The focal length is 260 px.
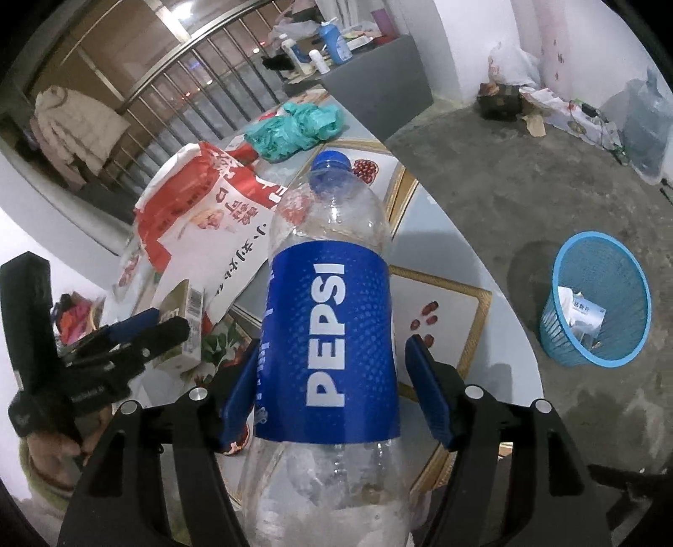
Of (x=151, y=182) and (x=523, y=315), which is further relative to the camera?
(x=523, y=315)

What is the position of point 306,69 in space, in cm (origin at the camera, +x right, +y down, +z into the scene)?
(-10.4, -81.6, 76.7)

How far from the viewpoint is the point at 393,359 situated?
100 mm

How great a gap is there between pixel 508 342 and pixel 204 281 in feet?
0.852

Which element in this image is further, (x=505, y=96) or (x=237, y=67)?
(x=237, y=67)

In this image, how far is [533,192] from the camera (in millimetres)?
603

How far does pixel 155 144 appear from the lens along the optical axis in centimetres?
168.0

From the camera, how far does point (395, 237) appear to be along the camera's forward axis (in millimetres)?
166

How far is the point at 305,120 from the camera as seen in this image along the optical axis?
0.771ft

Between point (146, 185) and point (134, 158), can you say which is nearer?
point (134, 158)

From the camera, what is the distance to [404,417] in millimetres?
112

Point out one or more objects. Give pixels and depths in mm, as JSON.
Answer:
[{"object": "Pepsi bottle", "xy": [332, 337], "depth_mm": 89}]

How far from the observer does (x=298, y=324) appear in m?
0.091

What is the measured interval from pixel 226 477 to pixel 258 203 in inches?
9.97

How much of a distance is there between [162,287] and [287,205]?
215 millimetres

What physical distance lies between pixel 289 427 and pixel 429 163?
97.6cm

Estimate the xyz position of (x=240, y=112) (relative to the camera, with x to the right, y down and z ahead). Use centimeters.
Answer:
(-81.5, -144.4, 182.9)

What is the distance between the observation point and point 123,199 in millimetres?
1762
